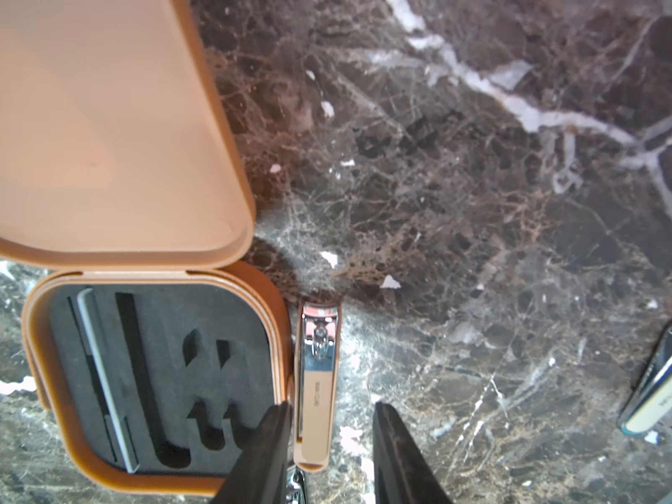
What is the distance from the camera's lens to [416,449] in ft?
0.238

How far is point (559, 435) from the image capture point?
14.2 centimetres

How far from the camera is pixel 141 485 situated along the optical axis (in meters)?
0.135

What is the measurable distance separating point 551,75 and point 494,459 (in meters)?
0.165

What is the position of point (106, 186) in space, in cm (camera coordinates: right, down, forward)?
(-7.6, -2.0, 9.1)

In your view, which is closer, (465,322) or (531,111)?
(531,111)

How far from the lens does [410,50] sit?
0.103 metres

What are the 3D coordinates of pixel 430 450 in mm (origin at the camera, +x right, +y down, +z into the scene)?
(49, 96, 146)

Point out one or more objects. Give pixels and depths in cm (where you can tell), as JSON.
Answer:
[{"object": "brown case", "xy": [155, 375], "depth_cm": 12.4}, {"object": "brown clipper", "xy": [317, 392], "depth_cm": 12.4}, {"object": "cream-and-chrome clipper", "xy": [670, 379]}, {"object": "file", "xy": [108, 379], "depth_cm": 12.3}]

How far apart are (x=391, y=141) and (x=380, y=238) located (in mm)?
36

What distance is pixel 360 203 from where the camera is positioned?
117mm

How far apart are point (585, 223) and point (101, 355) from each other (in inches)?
8.26

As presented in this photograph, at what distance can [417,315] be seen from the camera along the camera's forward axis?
0.128m

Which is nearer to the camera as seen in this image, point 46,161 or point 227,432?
point 46,161

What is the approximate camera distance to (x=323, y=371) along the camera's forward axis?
0.396 feet

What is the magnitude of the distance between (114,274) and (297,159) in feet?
0.270

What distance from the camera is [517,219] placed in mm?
117
